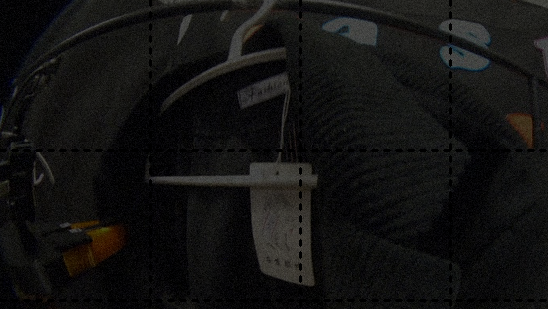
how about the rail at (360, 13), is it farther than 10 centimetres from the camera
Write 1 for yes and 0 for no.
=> 1
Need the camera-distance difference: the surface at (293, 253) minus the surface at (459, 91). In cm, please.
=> Around 6 centimetres
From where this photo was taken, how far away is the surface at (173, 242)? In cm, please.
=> Around 24 centimetres
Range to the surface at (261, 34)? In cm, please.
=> Around 17 centimetres
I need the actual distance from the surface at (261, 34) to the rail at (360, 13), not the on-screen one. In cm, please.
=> Around 11 centimetres
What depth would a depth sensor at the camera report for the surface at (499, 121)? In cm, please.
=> Around 8 centimetres
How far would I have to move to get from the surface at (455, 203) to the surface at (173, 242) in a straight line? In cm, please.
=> Around 26 centimetres
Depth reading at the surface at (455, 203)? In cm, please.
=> Around 9 centimetres
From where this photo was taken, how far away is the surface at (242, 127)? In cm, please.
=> Around 19 centimetres
